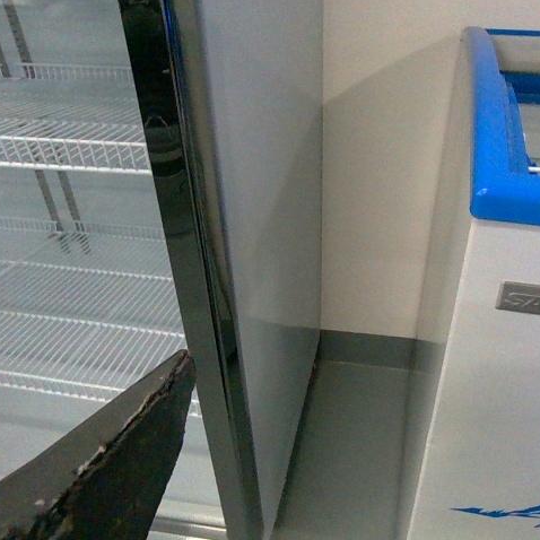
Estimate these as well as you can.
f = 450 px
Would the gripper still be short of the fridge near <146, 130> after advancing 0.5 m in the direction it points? No
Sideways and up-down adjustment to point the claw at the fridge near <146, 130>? You'd go 0.137 m to the left and 0.001 m up.
